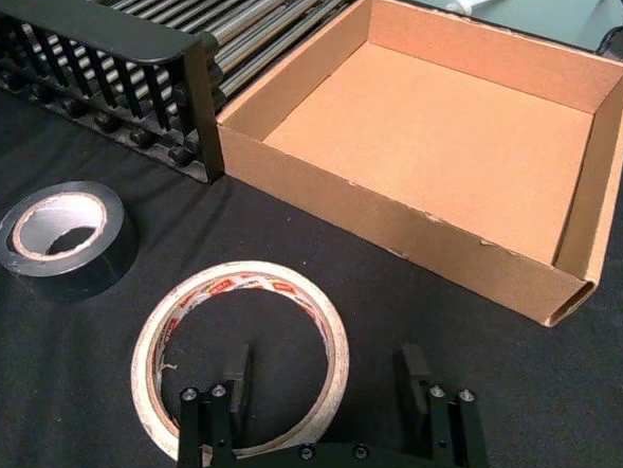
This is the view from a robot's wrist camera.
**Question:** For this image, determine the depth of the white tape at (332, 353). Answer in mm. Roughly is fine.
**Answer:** 182

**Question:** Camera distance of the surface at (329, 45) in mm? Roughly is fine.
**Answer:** 306

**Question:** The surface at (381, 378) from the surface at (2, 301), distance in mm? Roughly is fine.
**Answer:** 184

